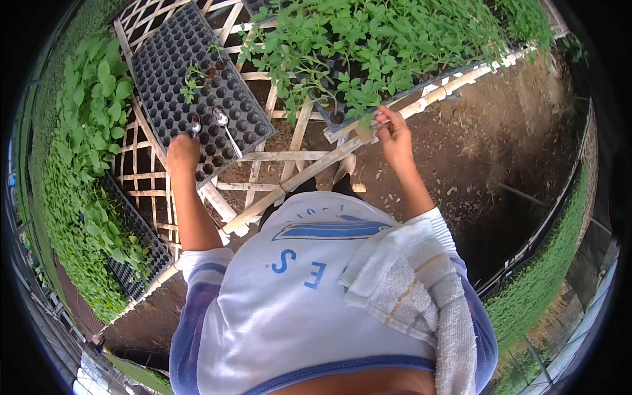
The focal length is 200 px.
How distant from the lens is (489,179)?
1.590 m

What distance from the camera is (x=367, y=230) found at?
0.703 ft

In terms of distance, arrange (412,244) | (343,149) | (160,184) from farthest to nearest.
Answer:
(160,184), (343,149), (412,244)

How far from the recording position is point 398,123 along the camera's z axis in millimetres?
364

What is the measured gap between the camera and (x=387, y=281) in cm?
16.1

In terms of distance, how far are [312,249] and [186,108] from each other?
1.769 feet

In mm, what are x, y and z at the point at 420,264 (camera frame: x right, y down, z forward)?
(101, 67, 172)

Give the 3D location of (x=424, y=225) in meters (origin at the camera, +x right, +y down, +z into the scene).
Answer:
(0.114, 0.031, 0.193)

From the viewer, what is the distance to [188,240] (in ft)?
1.088

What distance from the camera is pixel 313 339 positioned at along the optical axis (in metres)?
0.137

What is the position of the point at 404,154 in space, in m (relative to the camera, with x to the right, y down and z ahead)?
(0.169, -0.082, 0.367)

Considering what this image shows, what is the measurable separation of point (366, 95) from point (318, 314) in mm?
342

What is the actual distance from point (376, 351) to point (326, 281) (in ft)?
0.263

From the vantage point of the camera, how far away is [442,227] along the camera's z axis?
0.362m

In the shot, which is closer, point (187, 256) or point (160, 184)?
point (187, 256)

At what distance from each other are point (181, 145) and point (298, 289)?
37.0cm

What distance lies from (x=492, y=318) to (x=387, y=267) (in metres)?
1.520

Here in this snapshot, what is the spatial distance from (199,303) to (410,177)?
1.395ft

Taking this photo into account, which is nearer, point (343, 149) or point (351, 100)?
point (351, 100)

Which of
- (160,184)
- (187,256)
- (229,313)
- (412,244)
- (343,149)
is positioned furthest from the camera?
(160,184)

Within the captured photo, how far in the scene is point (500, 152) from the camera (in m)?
1.457

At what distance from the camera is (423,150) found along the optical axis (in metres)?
1.429
